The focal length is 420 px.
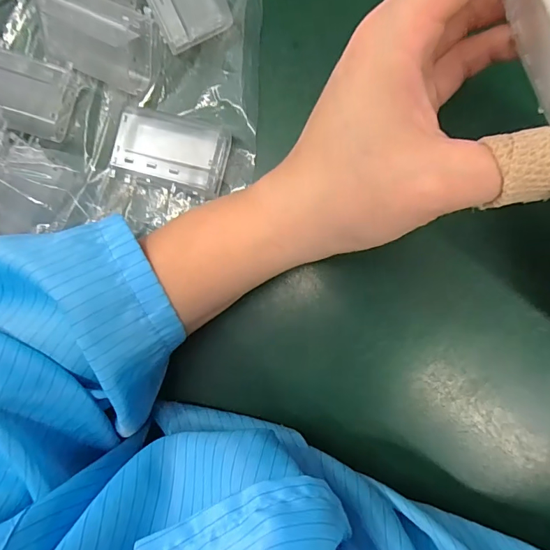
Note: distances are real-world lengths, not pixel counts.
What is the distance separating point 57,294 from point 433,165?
146 mm

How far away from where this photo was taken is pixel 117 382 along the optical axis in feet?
0.595

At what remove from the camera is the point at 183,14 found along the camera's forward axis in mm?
219

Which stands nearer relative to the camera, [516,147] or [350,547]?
[516,147]

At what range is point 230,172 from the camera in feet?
0.796

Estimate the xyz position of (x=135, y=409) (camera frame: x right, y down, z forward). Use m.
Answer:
(-0.068, 0.065, 0.205)

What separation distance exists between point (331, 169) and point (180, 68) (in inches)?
5.82

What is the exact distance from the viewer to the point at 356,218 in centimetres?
14.6

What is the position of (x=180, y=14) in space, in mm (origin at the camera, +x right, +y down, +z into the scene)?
(-49, -135, 219)

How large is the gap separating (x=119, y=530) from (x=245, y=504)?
0.048 metres

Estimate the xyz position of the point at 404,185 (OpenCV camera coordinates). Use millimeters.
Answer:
(42, -29, 136)

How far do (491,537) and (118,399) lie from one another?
0.598ft

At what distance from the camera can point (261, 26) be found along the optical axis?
0.236m

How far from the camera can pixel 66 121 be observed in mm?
251

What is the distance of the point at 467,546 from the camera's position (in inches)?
7.33

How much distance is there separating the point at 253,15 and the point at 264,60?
24mm

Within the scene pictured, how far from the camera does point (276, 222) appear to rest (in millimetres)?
158

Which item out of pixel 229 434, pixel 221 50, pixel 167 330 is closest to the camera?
pixel 167 330

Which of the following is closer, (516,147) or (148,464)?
(516,147)

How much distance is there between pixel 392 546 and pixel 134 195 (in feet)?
0.718

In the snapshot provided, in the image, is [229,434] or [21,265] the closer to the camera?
[21,265]

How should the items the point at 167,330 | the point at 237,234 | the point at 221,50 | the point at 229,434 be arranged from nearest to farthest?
the point at 237,234
the point at 167,330
the point at 229,434
the point at 221,50

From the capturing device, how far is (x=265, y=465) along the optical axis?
20.3 centimetres
